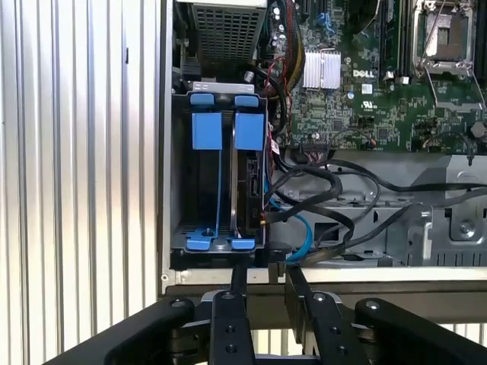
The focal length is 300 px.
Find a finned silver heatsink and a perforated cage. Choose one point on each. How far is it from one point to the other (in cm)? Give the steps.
Finned silver heatsink: at (323, 65), depth ≈ 35.0 cm
Perforated cage: at (229, 30), depth ≈ 23.9 cm
Gap in the image plane ≈ 10.6 cm
Depth gap = 35.0 - 23.9 = 11.1 cm
Distance = √(gap in the image plane² + depth gap²) = √(10.6² + 11.1²) = 15.3 cm
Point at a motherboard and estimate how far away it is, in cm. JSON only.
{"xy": [403, 106], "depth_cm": 36.6}
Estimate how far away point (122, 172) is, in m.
0.363
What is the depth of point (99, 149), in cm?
36.0
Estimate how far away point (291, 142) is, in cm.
35.7
